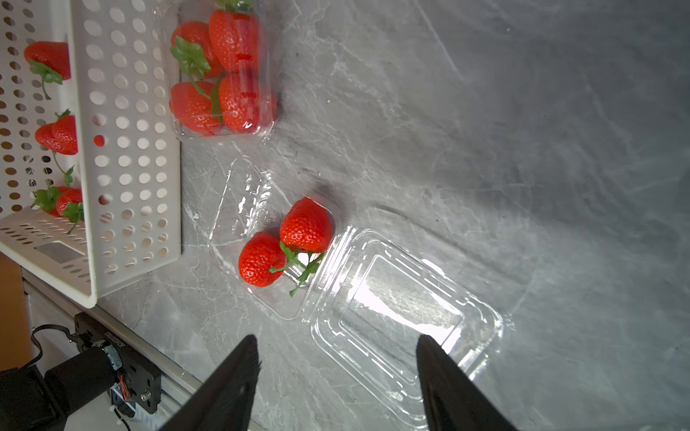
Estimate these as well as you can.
how far do the fingers have to go forward to get to the open container at pixel (x=243, y=202)
(in m)
0.147 m
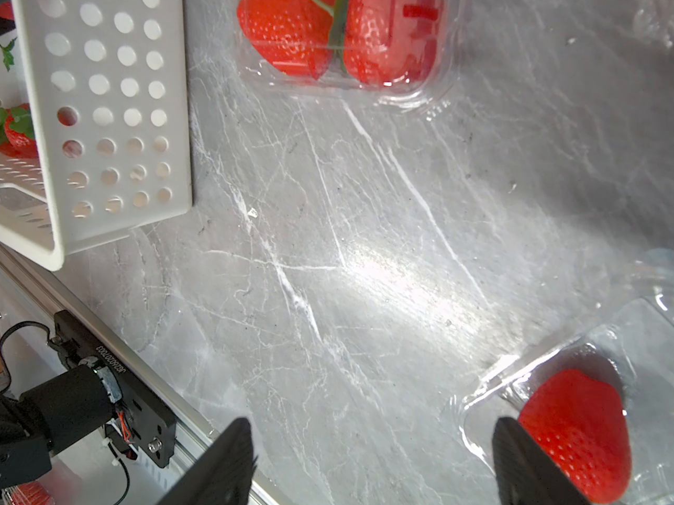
how far do the fingers have to go forward to get to the filled container at pixel (x=345, y=21)
(in m)
0.083 m
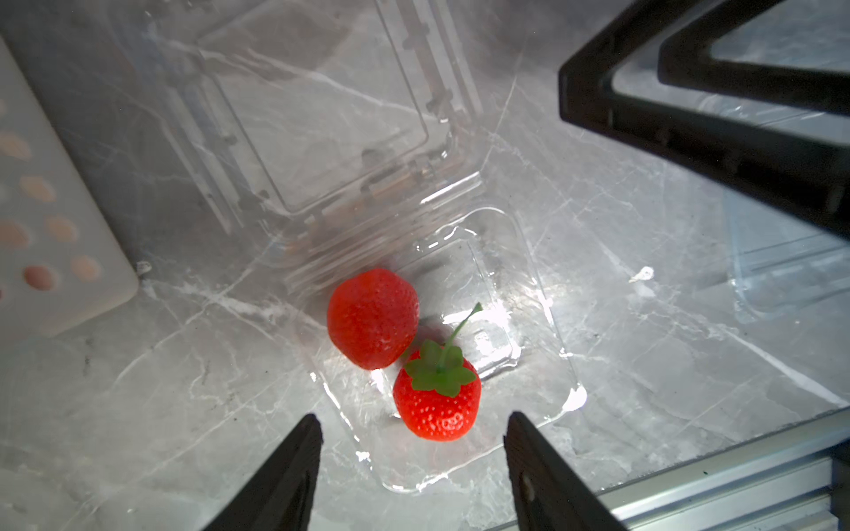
how far do the fingers have to go forward to get to the stem-up berry at pixel (x=436, y=400)
(in m)
0.023 m
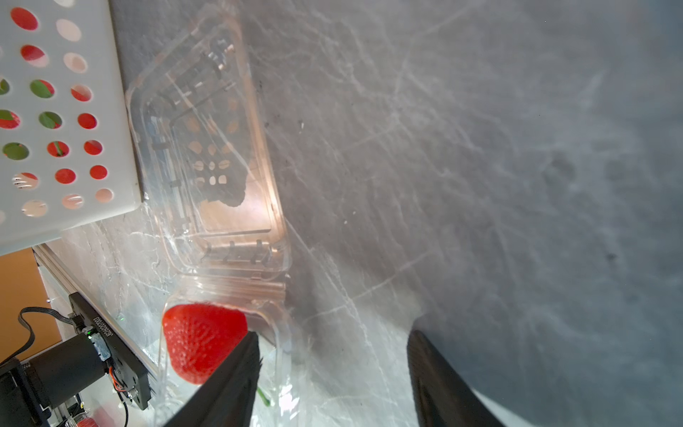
how far do the fingers have to go forward to get to the white basket at pixel (x=74, y=207)
(in m)
0.068 m
